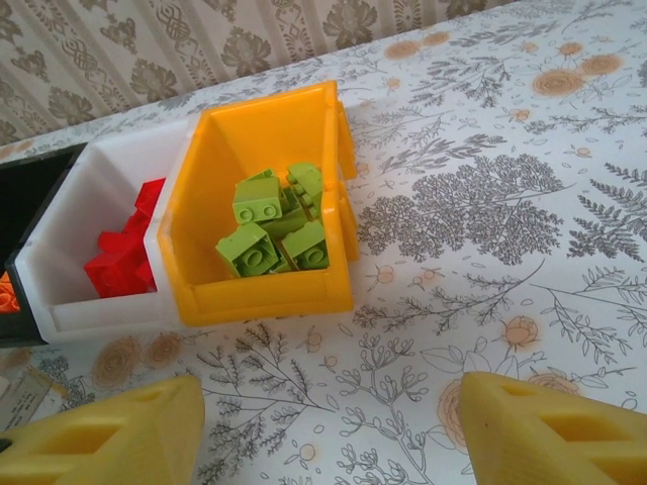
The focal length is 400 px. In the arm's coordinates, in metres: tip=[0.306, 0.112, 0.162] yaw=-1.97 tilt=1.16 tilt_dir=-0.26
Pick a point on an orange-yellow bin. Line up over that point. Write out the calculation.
Orange-yellow bin: at (275, 131)
Where the gripper would land: below the picture
Offset right in the picture ~ -0.072 m
Offset up in the picture ~ 0.260 m
Picture right, in the arm's axes = (cos(yaw), sin(yaw)) = (cos(-1.97), sin(-1.97)) = (-0.389, -0.921)
Picture up, in the arm's axes = (-sin(yaw), cos(yaw)) = (0.921, -0.389)
Move = offset right * picture right + offset up * picture up = -0.072 * (-0.389, -0.921) + 0.260 * (0.921, -0.389) = (0.267, -0.035) m
Goal = tip + move = (0.306, 0.112) + (0.267, -0.035) = (0.573, 0.077) m
Distance to move = sqrt(0.267**2 + (-0.035)**2) = 0.269 m
Lined up to begin with (within 0.02 m)? 0.269 >= 0.02, so no
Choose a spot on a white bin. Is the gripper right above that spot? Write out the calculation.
White bin: at (93, 202)
Where the gripper would land: below the picture
Offset right in the picture ~ -0.241 m
Offset up in the picture ~ 0.221 m
Picture right, in the arm's axes = (cos(yaw), sin(yaw)) = (cos(-1.97), sin(-1.97)) = (-0.389, -0.921)
Picture up, in the arm's axes = (-sin(yaw), cos(yaw)) = (0.921, -0.389)
Move = offset right * picture right + offset up * picture up = -0.241 * (-0.389, -0.921) + 0.221 * (0.921, -0.389) = (0.297, 0.136) m
Goal = tip + move = (0.306, 0.112) + (0.297, 0.136) = (0.603, 0.248) m
Distance to move = sqrt(0.297**2 + 0.136**2) = 0.327 m
Lined up (within 0.02 m)? 0.327 >= 0.02, so no
